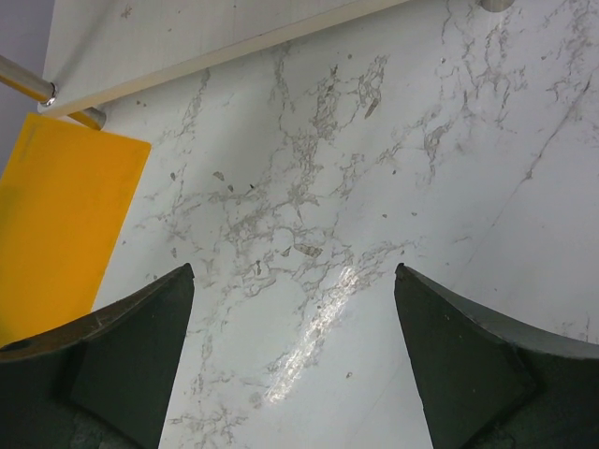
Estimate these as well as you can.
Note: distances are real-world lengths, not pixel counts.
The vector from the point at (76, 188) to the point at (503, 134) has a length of 0.465 metres.
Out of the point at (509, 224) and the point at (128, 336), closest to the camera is the point at (128, 336).
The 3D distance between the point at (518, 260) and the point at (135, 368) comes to 0.252 metres.
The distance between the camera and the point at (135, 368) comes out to 0.097 metres.
